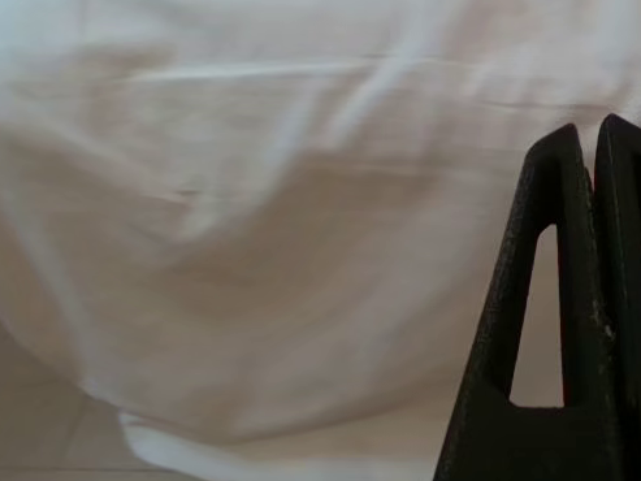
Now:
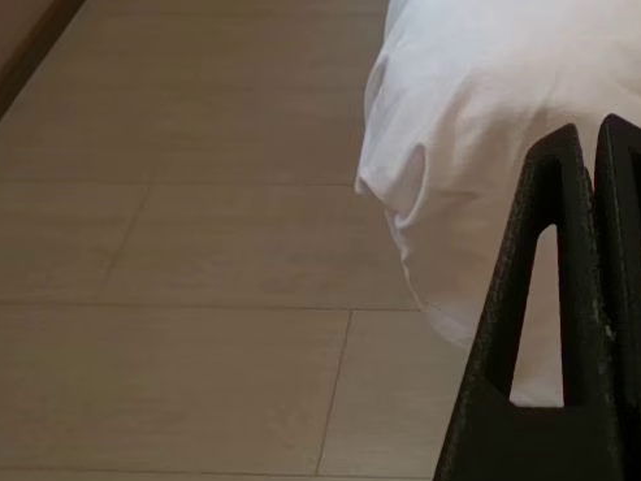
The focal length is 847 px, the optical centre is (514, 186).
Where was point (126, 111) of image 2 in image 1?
out of view
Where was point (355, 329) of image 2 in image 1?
hidden
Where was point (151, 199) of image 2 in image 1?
out of view
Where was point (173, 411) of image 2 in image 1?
out of view
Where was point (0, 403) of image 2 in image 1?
out of view
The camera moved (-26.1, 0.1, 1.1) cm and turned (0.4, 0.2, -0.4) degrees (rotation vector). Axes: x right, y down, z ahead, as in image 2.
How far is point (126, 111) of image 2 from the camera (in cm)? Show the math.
Match in image 1: out of view, so can't triangulate
Depth by eye: about 119.0 cm
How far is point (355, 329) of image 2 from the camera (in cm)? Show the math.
Match in image 1: hidden, so can't triangulate
Depth by eye: about 91.8 cm
